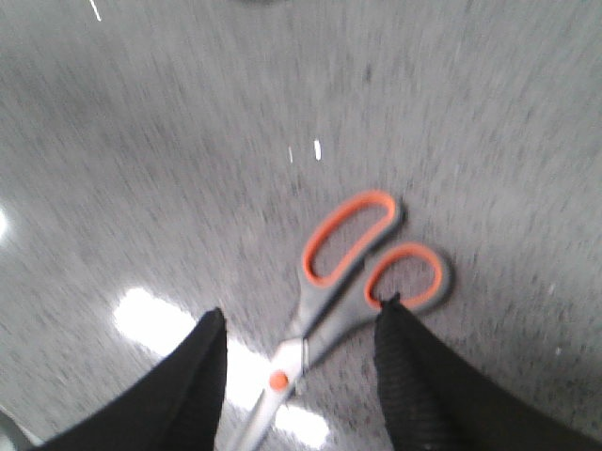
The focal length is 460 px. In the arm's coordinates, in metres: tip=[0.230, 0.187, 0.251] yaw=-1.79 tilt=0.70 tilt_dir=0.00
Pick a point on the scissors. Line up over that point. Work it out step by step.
Scissors: at (343, 283)
Spot straight below the gripper: (354, 355)
Offset right in the picture: about -0.003 m
Offset up in the picture: about 0.038 m
Picture right, in the arm's axes = (cos(yaw), sin(yaw)) = (cos(-1.79), sin(-1.79)) = (-0.217, -0.976)
Picture up, in the arm's axes = (-sin(yaw), cos(yaw)) = (0.976, -0.217)
Move = offset right * picture right + offset up * picture up = -0.003 * (-0.217, -0.976) + 0.038 * (0.976, -0.217) = (0.038, -0.005) m
Target = tip + move = (0.230, 0.187) + (0.038, -0.005) = (0.268, 0.182) m
Distance to move = sqrt(0.038^2 + (-0.005)^2) = 0.038 m
Already lined up (within 0.02 m)? 0.038 >= 0.02, so no
